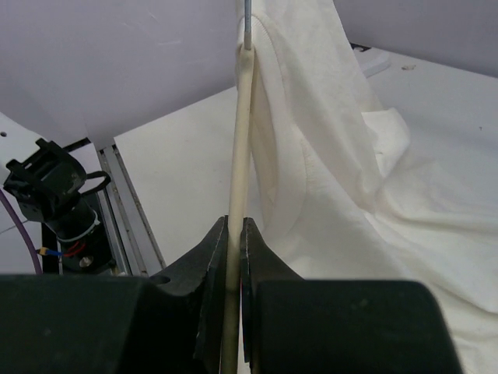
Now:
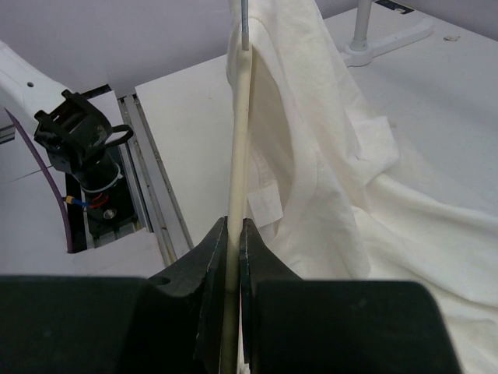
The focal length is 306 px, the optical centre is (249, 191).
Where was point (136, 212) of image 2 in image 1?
[114, 257]
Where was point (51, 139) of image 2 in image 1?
[22, 187]
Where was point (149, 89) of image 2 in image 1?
[127, 137]
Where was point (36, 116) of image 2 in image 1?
[8, 165]
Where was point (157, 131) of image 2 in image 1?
[136, 176]
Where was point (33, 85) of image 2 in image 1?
[5, 134]
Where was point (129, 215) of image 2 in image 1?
[106, 261]
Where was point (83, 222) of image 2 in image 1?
[58, 272]
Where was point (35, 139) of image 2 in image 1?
[5, 188]
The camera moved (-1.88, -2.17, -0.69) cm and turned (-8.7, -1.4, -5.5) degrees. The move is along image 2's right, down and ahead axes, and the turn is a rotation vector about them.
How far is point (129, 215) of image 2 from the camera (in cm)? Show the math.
In image 1: (106, 261)
Lens distortion: small
Without the rotation = (106, 261) rotated by (8.7, 1.4, 5.5) degrees = (114, 200)
Parallax in x = 114 - 129 = -15 px
Pixels from centre = 114 - 249 = -135 px
Depth = (focal length * move right - pixels from centre * move ahead) / parallax = (306 * (-1.88) - (-135) * (-0.69)) / (-15) = (-575.28 - 93.15) / (-15) = -668.43 / (-15) = 44.6 cm
